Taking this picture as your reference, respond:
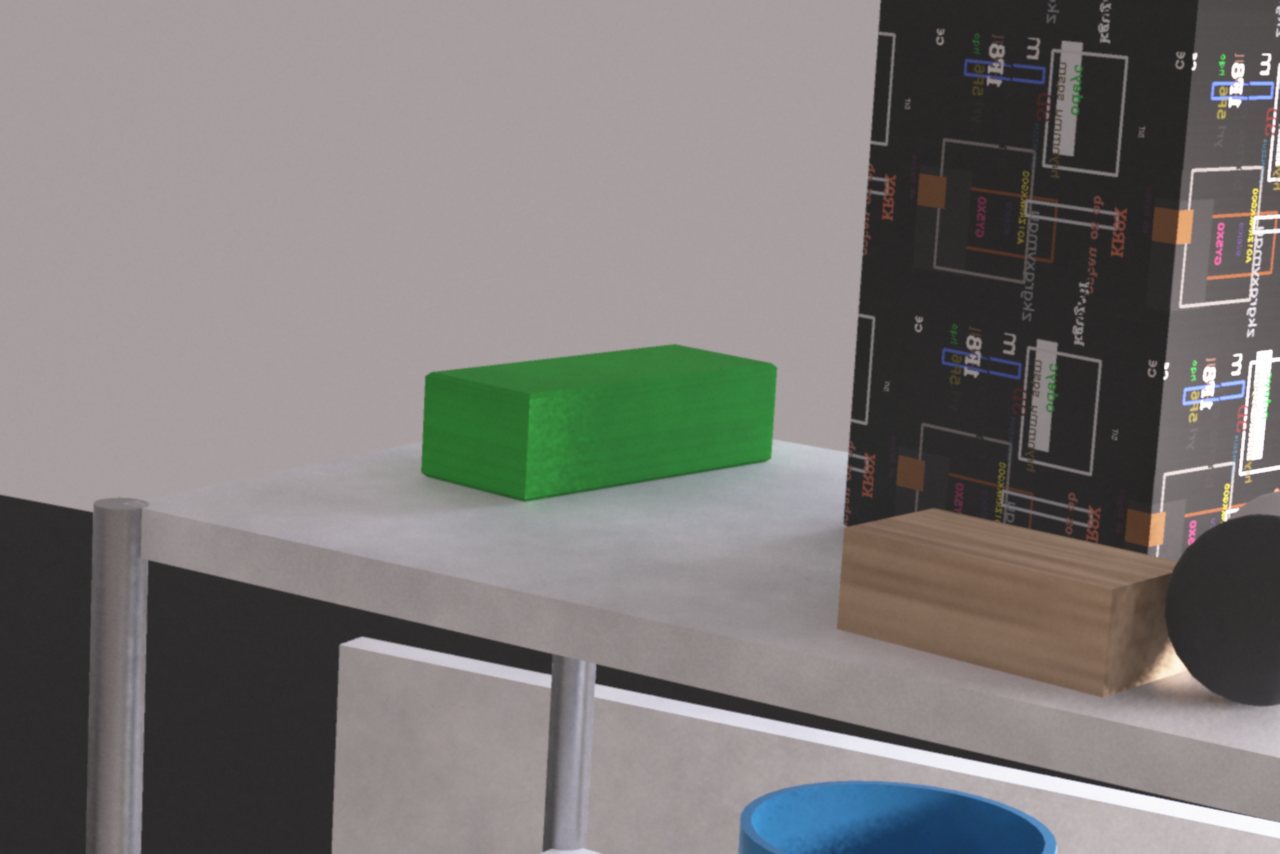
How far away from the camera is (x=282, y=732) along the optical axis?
16.477 feet

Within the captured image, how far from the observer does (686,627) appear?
68.1 centimetres

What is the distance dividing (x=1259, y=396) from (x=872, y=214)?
0.116m

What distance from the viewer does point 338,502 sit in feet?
2.609

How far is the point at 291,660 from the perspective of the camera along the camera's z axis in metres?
5.485

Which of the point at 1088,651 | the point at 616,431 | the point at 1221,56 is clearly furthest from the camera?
the point at 616,431

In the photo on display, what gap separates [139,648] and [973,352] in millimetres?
241

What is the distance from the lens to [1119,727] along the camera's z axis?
0.621 meters

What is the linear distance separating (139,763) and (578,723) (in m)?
0.222

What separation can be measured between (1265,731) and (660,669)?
0.147m

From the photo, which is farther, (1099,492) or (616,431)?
(616,431)

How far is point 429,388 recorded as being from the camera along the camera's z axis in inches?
32.66

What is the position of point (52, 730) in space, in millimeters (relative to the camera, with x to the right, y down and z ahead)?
(-1020, 527, 4957)

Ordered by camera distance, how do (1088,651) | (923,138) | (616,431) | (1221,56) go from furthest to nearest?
(616,431)
(923,138)
(1221,56)
(1088,651)

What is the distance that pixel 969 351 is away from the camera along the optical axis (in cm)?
76.3

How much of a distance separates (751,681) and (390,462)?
0.213 meters

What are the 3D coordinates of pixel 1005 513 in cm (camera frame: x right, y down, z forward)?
(9.7, 2.3, 75.9)

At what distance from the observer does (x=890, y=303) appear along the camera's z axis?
0.781 metres

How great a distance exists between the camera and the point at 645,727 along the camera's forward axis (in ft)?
4.448

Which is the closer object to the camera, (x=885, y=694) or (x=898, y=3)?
(x=885, y=694)

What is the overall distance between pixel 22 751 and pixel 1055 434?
4282 millimetres

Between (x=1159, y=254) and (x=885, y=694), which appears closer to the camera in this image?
(x=885, y=694)

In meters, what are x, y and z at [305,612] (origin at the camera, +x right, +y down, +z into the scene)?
(-0.685, 0.380, 5.848)
